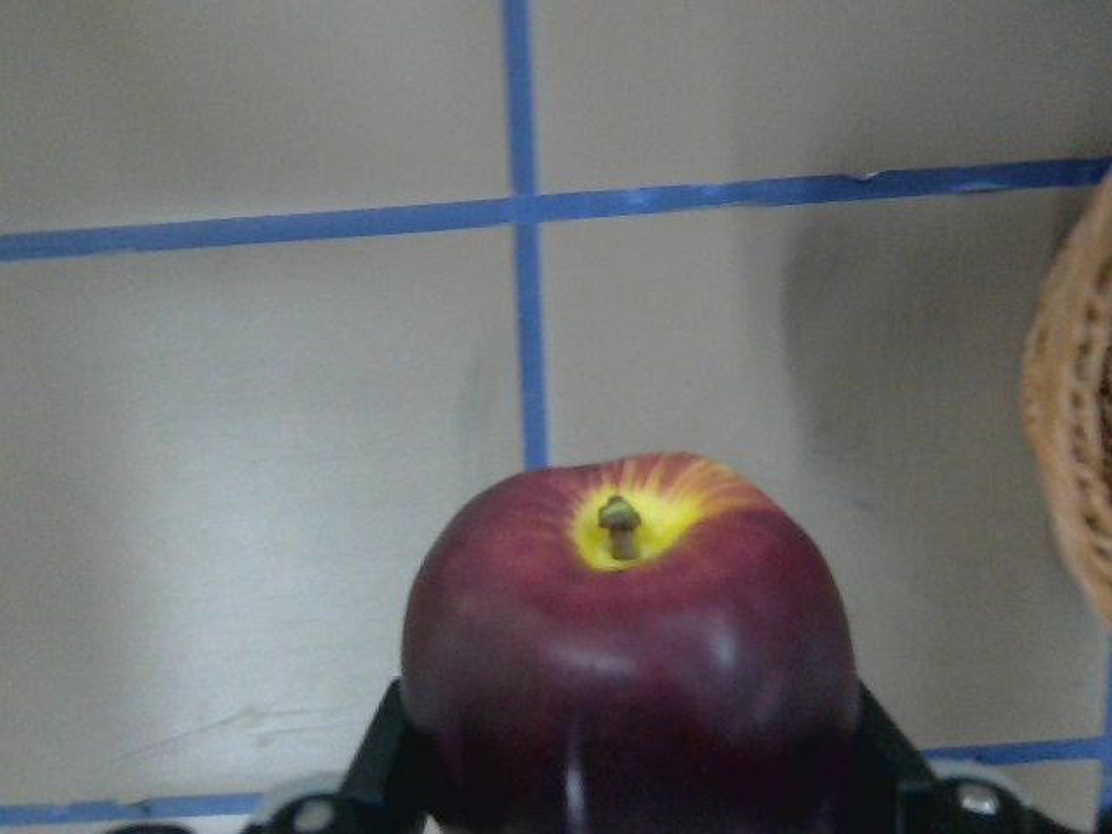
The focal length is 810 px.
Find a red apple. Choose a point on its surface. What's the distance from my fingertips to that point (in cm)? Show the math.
Where the fingertips would meet: at (619, 708), depth ≈ 16.0 cm
Red apple: at (628, 664), depth ≈ 10.9 cm
Forward = object depth - fingertip depth = 10.9 - 16.0 = -5.1 cm
Right of the fingertips ≈ -0.3 cm
Down from the fingertips ≈ -2.4 cm
Total distance = √(forward² + right² + down²) = √((-5.1)² + (-0.3)² + (-2.4)²) = 5.6 cm
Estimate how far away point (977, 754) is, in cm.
34.0
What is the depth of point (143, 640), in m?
0.331
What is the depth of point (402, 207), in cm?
30.0
